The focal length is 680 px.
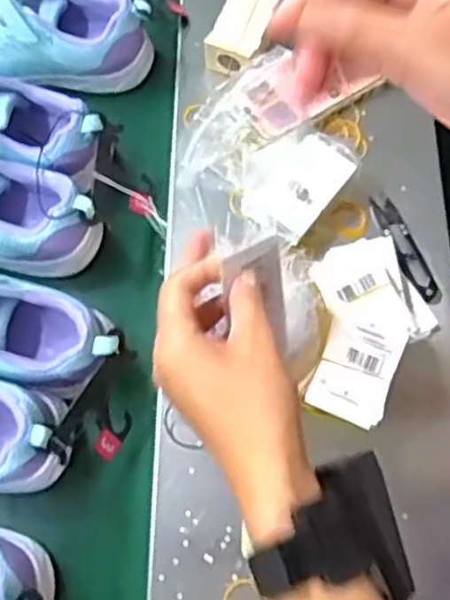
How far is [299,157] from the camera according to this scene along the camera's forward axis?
56.8 centimetres

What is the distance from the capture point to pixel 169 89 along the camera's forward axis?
2.254 ft

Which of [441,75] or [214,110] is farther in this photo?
[214,110]

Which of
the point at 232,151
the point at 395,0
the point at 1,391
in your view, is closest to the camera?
the point at 395,0

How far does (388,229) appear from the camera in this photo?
1.931ft

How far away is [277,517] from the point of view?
0.988ft

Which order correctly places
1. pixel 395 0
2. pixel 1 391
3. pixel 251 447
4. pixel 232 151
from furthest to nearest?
pixel 232 151 → pixel 1 391 → pixel 251 447 → pixel 395 0

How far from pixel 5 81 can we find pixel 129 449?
0.332 metres

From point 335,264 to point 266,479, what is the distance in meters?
0.263

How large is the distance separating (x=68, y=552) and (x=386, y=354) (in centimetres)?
27.7

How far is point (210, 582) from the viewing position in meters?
0.499

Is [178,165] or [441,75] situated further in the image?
[178,165]

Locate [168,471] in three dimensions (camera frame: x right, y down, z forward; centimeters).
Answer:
(-4.2, 12.7, 51.5)

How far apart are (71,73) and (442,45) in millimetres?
446

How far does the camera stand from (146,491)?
52.6cm

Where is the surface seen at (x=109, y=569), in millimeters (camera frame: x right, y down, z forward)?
(-86, 199, 514)

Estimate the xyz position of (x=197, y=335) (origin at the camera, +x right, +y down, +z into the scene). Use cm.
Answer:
(-1.4, 1.7, 33.5)

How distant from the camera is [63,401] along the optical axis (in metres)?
0.542

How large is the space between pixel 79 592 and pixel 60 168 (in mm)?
333

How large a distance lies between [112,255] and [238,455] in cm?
31.5

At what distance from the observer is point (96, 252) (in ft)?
1.916

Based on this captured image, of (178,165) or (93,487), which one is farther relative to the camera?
(178,165)

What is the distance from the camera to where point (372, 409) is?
0.498 metres
